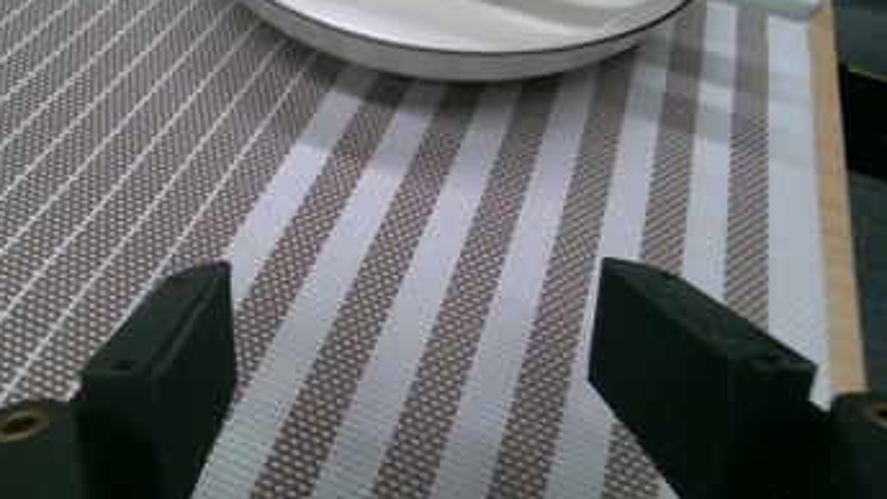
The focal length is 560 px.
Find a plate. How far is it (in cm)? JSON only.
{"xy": [440, 19], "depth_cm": 19.2}
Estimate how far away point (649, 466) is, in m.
0.122
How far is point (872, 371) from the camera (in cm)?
83.4
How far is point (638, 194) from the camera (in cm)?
16.4
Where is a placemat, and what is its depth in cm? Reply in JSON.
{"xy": [402, 245], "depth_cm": 14.9}
